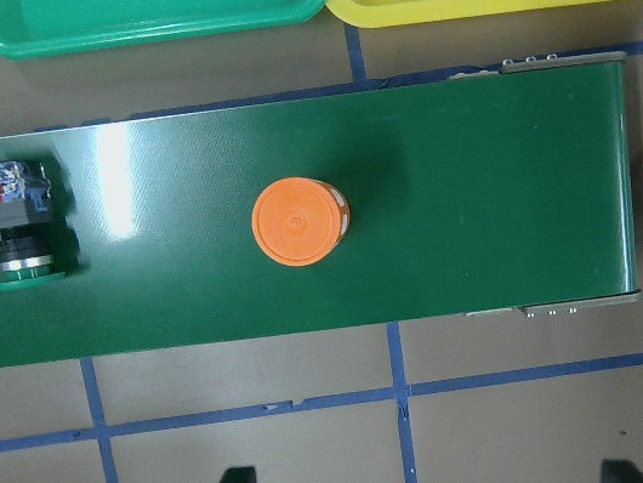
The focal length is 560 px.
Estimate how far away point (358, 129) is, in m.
0.360
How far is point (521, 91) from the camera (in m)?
0.357
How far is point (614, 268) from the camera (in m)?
0.371
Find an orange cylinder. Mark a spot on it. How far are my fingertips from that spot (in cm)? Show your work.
Where the fingertips would meet: pixel (424, 476), depth ≈ 16.0 cm
Orange cylinder: pixel (301, 212), depth ≈ 29.7 cm
Forward = object depth − fingertip depth = 29.7 − 16.0 = 13.7 cm
Right of the fingertips ≈ -5.5 cm
Down from the fingertips ≈ -8.9 cm
Straight-line distance = √(forward² + right² + down²) = √(13.7² + (-5.5)² + (-8.9)²) = 17.2 cm
